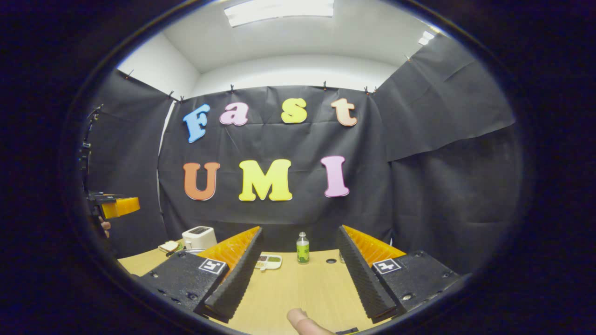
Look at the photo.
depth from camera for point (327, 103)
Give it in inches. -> 45.2 inches
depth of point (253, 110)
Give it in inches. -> 43.3 inches
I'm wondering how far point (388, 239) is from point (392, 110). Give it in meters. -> 1.112 meters
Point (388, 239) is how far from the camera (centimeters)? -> 87.9 centimeters
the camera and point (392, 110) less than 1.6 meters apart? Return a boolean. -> True
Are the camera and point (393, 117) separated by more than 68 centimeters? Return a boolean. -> True
